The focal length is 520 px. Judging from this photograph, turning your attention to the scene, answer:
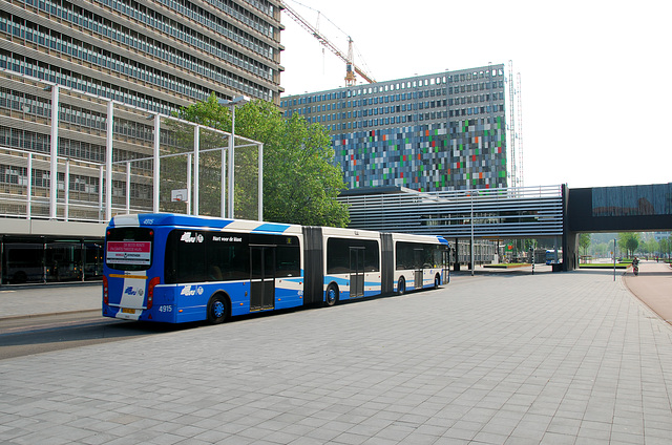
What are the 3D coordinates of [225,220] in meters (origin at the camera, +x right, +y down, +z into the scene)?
(-3.14, -0.04, 14.77)

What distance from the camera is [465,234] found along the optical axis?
2344 inches

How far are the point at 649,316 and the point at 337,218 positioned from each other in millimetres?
36087

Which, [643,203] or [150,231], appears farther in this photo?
[643,203]

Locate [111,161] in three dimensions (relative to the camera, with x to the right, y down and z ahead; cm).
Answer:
(-1145, -314, 2662)

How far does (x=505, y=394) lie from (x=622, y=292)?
2372cm

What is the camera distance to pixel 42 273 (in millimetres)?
26953

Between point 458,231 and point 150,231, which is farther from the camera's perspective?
point 458,231

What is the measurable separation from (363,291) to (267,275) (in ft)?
22.2

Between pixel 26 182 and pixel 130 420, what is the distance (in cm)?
2338

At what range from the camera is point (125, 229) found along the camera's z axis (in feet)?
44.4

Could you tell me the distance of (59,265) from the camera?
2803 cm

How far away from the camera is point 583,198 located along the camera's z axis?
181 ft

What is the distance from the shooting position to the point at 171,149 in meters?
28.5

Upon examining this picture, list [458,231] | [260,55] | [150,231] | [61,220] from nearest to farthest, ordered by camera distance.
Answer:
[150,231] → [61,220] → [458,231] → [260,55]

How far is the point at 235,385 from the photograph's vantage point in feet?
23.7

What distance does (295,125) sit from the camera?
48250mm

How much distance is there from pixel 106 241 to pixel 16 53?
41653 mm

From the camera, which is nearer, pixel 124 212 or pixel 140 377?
pixel 140 377

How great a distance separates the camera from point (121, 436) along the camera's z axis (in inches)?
201

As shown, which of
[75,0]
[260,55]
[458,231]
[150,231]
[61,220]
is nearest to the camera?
[150,231]

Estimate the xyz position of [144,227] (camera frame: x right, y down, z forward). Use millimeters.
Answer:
(-4855, 120, 13203)

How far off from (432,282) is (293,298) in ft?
43.4
